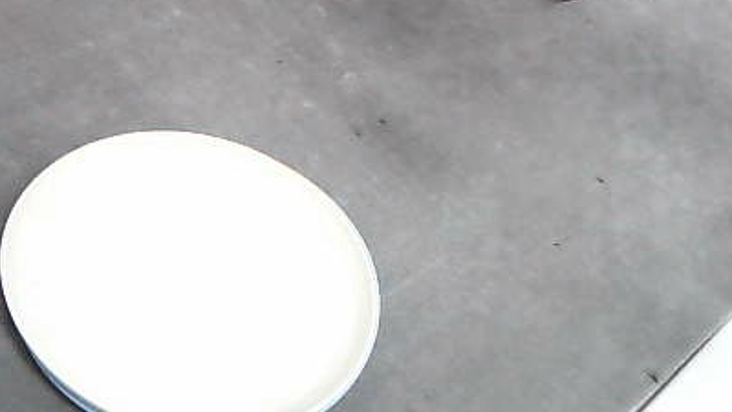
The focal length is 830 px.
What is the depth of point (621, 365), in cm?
51.8
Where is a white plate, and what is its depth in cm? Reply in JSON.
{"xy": [191, 286], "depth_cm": 47.1}
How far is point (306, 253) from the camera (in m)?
0.49
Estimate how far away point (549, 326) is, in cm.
52.2
